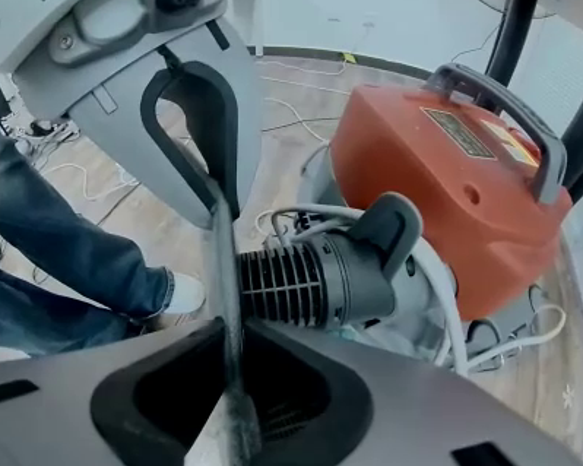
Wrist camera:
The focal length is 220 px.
Input: How far away does the point at x=103, y=215 sit from the point where this was shot (inches)? A rough figure will do. Write numbers in words.
Output: Twenty-two inches.
Input: How far away does the point at x=60, y=157 sit from the point where this was shot (inches)? A rough figure will do. Write numbers in words.
Output: Twenty-eight inches.
Input: How far away does the point at x=218, y=120 sit from the point where this was shot (inches)? A rough figure will do. Write numbers in words.
Output: Four inches.
Input: How far away does the point at x=203, y=60 sit from the point where this was shot (inches)? A rough figure will do. Write numbers in words.
Output: Three inches.
Input: How far away does the point at x=355, y=310 sit from the point where this was shot (inches)? A rough figure will do. Write numbers in words.
Output: Five inches.
Input: How far away does the point at x=91, y=155 sit from the point where this was shot (inches)? A rough figure will do. Write numbers in words.
Output: Twenty-eight inches.
